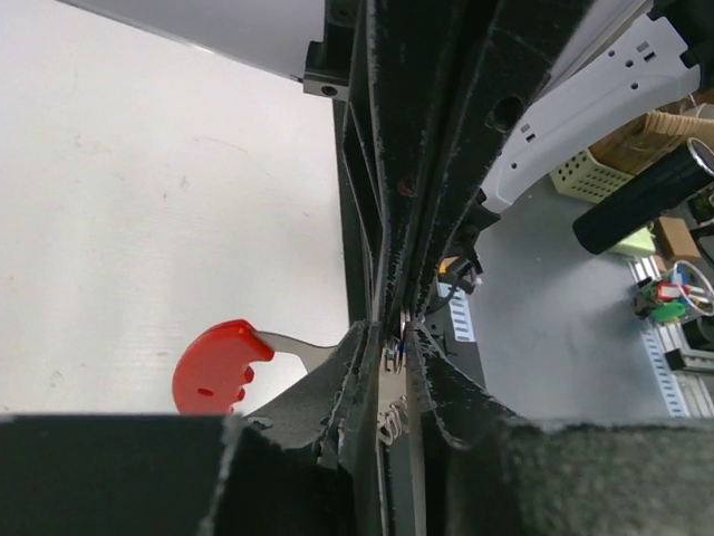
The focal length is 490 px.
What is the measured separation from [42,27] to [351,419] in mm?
590

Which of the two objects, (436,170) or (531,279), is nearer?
(436,170)

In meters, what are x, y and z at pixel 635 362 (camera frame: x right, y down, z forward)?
(0.406, 0.137, 0.670)

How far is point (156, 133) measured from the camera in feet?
1.649

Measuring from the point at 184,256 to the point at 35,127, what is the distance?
6.76 inches

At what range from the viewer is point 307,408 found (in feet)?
0.265

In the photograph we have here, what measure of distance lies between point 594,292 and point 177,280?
584mm

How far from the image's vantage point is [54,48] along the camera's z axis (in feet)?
1.636

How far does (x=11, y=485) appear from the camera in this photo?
33 millimetres

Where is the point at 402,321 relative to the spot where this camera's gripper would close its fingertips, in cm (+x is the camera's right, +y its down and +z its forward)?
(0.4, -0.3, 0.5)

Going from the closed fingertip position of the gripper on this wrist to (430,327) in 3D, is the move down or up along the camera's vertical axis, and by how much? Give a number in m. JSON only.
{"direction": "down", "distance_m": 0.046}

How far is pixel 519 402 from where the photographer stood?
539 mm

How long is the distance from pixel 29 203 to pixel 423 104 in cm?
40.6

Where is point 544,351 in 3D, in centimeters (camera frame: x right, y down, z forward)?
(24.0, 10.6, 59.8)

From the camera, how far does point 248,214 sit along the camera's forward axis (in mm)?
503

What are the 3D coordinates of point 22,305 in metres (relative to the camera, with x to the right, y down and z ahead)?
(-0.246, 0.028, 0.376)

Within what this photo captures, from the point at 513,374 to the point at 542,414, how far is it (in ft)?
0.184

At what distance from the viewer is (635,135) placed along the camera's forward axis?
646 mm

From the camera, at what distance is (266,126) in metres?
0.575

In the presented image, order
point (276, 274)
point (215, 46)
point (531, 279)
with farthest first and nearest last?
point (531, 279) → point (215, 46) → point (276, 274)

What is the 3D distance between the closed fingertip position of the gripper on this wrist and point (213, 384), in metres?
0.087

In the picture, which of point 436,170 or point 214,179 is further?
point 214,179

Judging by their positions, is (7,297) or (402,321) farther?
(7,297)

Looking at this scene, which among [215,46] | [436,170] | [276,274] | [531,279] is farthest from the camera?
[531,279]

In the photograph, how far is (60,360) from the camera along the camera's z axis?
36.9cm

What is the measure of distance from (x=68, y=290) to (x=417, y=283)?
0.346 metres

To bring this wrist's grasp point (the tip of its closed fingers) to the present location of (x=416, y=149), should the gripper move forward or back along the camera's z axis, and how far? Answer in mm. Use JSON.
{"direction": "back", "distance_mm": 18}
